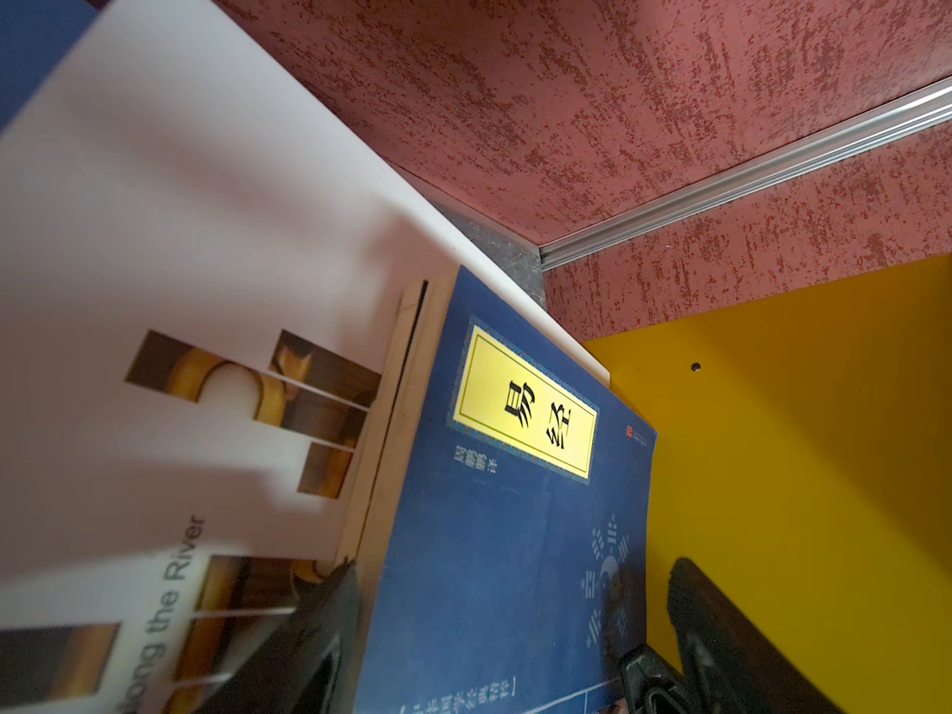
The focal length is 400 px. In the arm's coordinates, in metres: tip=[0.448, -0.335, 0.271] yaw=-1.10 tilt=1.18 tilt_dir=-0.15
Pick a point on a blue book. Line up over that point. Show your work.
Blue book: at (509, 611)
Where the gripper would land: (430, 580)
Error right in the image ≈ 0.037 m
Error up in the image ≈ -0.012 m
Image right, in the arm's axes = (cos(yaw), sin(yaw)) = (cos(-1.10), sin(-1.10)) = (0.454, -0.891)
Image up, in the arm's axes = (-sin(yaw), cos(yaw)) = (0.891, 0.454)
Move = error right · image right + error up · image up = 0.037 · (0.454, -0.891) + (-0.012) · (0.891, 0.454) = (0.006, -0.038) m
Target = tip + move = (0.448, -0.335) + (0.006, -0.038) = (0.454, -0.373) m
Distance to move = √(0.006² + (-0.038)²) = 0.038 m
Lined up before moving (within 0.02 m)? 0.038 ≥ 0.02, so no
